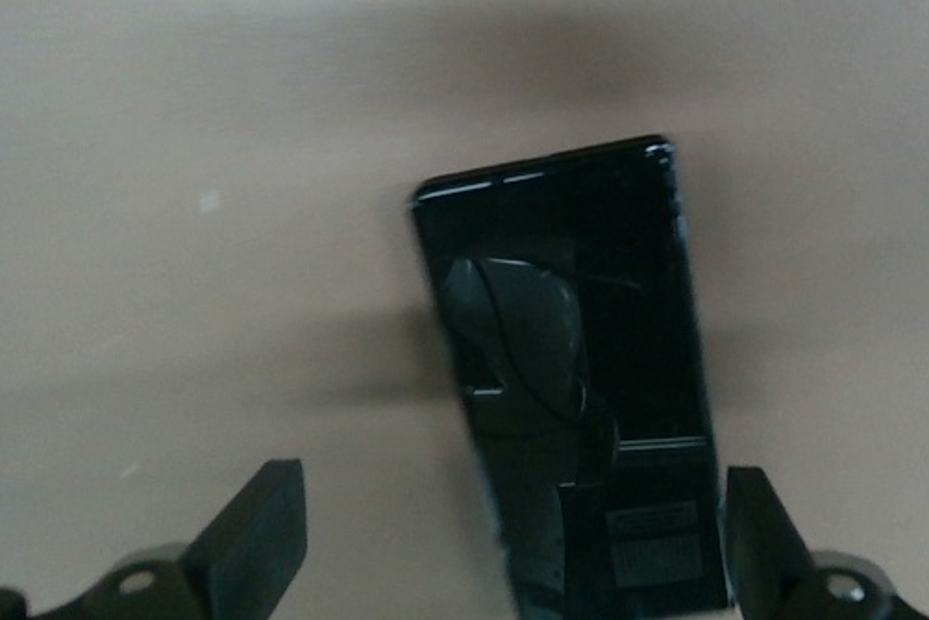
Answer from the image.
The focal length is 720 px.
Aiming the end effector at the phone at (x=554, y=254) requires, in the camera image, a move up.
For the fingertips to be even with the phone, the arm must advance 34 millimetres.
